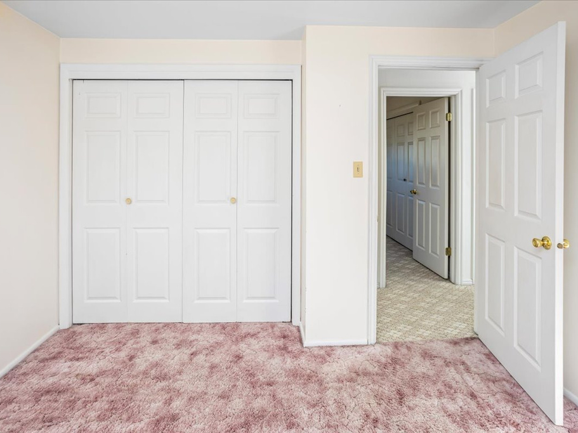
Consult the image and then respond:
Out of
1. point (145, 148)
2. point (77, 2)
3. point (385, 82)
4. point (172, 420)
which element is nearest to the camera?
point (172, 420)

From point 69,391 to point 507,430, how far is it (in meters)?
2.22

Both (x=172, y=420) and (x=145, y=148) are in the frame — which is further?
(x=145, y=148)

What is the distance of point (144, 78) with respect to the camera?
2.98 metres

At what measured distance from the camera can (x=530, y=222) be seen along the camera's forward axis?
2.10 metres

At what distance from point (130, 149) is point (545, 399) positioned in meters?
3.04

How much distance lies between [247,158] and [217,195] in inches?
14.7

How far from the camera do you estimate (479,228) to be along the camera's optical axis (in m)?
2.76

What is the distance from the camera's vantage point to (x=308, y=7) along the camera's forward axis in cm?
238

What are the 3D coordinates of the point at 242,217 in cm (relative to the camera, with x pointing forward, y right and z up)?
(312, -37, -1)

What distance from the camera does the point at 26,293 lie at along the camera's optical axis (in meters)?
2.59

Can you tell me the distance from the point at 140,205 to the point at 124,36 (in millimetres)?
1243

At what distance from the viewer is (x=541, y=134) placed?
6.54 feet

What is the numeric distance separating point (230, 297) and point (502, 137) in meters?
2.19

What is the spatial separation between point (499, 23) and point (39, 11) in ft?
9.61

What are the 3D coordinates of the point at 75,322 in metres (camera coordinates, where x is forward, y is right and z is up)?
(3.09, -1.68, -0.83)

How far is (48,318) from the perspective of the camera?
2.86 metres

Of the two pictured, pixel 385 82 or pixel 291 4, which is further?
pixel 385 82

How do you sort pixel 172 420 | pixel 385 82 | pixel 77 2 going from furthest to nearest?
pixel 385 82, pixel 77 2, pixel 172 420

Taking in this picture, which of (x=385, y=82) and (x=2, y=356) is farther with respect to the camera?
(x=385, y=82)

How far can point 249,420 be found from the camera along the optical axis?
1.91 m

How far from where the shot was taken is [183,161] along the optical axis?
3.07 m

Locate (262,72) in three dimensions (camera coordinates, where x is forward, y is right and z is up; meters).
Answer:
(3.00, -0.20, 1.09)
